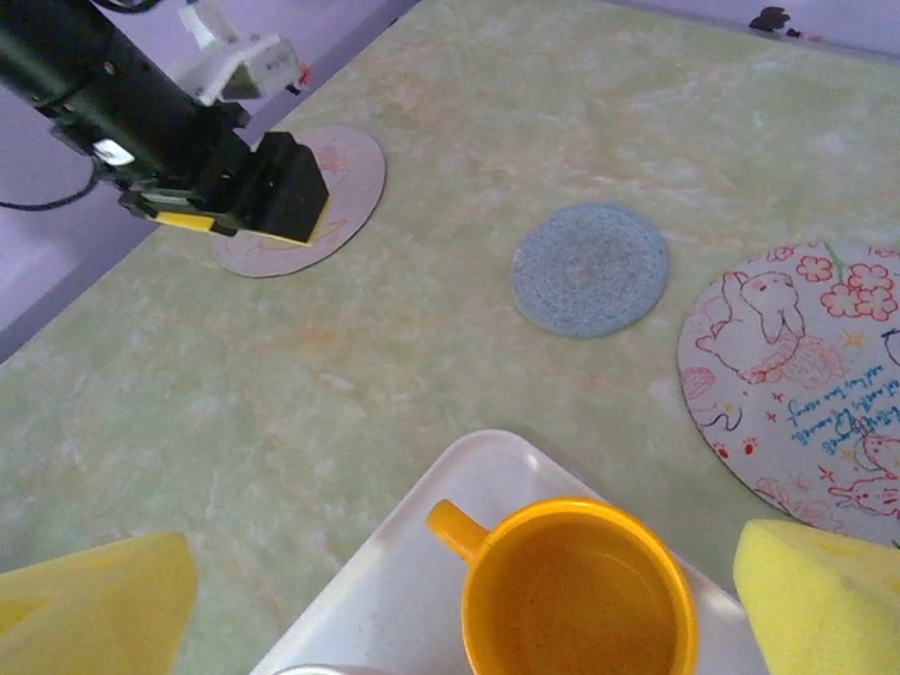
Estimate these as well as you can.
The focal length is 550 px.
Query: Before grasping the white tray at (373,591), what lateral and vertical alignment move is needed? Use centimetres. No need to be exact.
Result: 5cm left, 19cm down
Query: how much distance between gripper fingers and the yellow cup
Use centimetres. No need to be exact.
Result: 21cm
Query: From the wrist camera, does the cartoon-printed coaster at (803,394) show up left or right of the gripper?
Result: right
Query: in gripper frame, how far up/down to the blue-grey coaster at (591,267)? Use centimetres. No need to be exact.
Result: 4cm down
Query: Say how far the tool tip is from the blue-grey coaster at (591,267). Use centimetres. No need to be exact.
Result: 31cm
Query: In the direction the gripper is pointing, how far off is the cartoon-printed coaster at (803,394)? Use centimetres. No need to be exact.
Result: 19cm
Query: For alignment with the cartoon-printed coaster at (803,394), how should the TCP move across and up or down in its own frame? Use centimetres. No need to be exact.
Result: 19cm right, 8cm down
